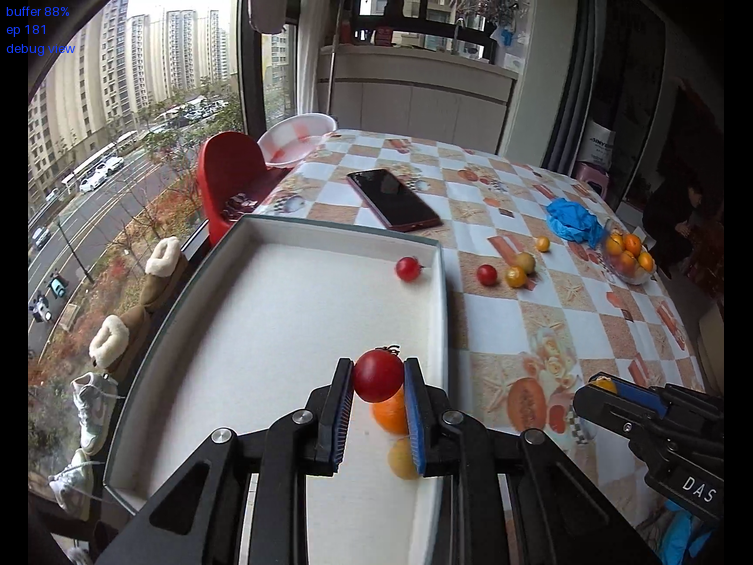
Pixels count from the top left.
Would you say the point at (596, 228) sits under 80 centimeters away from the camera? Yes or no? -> Yes
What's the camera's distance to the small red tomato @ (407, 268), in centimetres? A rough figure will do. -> 24 centimeters or so.
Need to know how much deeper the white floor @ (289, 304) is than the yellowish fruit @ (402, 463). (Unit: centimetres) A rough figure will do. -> Around 9 centimeters, I think.
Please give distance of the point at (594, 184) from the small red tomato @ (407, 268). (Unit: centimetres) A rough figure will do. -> 186 centimeters
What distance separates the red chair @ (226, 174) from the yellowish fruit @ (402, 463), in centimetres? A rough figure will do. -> They're about 93 centimeters apart.
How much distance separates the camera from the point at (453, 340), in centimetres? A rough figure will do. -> Its depth is about 22 centimeters.
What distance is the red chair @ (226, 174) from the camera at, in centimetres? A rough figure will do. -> That's 72 centimeters.
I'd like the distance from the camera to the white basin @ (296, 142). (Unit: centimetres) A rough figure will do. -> 114 centimeters or so.
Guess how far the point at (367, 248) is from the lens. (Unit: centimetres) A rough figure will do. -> The depth is 26 centimeters.
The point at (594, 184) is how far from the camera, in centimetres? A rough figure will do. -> The depth is 123 centimeters.
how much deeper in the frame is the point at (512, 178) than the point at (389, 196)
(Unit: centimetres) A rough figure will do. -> It's 13 centimeters deeper.
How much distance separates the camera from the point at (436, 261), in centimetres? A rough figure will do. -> The camera is 24 centimeters from the point at (436, 261).
